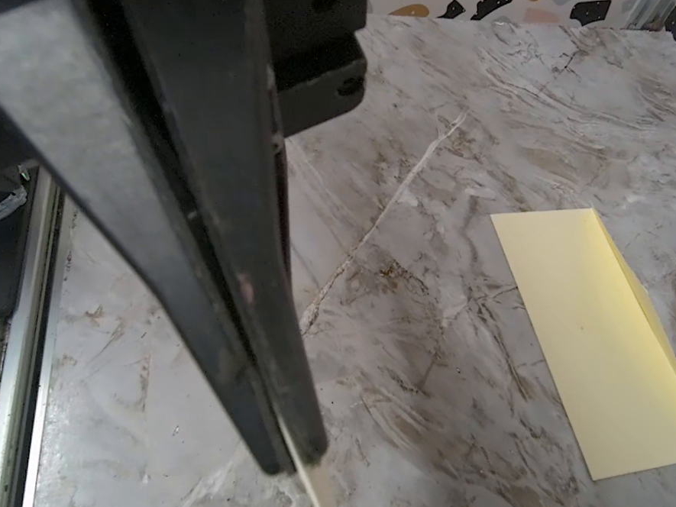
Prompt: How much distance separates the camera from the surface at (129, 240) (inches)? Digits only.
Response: 3.1

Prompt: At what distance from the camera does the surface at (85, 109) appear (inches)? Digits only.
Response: 3.0

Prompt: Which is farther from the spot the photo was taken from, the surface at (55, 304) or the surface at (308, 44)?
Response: surface at (55, 304)

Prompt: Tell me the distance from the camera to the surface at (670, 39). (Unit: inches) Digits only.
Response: 27.0

